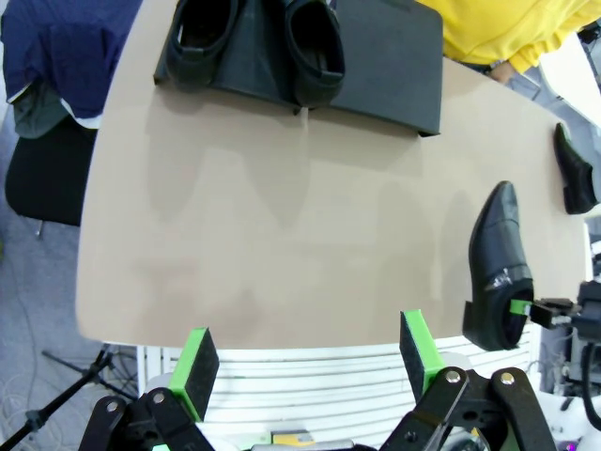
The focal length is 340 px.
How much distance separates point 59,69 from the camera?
2.295 feet

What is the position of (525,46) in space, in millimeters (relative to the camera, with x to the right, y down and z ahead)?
(597, -498, 682)

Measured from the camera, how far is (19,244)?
1063mm

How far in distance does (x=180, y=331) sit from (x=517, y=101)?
922 millimetres

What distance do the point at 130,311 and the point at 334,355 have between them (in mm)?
393

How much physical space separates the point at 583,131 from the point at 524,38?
290.8 centimetres

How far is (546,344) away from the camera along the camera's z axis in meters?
1.875

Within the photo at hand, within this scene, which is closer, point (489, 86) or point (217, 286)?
point (217, 286)

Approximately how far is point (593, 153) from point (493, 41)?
306.0 cm

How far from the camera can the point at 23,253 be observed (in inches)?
41.90

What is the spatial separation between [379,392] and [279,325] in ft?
1.100

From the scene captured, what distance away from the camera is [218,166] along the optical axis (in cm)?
47.1

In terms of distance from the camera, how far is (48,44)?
619 millimetres

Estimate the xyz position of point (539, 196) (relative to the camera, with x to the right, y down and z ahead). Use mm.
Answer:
(583, -85, 701)

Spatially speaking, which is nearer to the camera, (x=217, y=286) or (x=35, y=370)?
(x=217, y=286)

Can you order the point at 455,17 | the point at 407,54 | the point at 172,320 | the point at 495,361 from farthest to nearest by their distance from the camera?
the point at 495,361 → the point at 455,17 → the point at 407,54 → the point at 172,320

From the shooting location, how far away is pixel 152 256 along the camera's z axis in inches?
16.82

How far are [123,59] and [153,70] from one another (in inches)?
2.33

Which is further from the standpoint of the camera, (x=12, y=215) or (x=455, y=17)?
(x=12, y=215)

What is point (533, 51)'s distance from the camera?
676 millimetres

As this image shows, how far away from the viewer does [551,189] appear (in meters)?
0.727

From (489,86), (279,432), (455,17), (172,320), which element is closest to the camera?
(172,320)

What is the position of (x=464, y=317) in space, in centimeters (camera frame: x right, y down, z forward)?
(27.1, 14.5, 52.0)
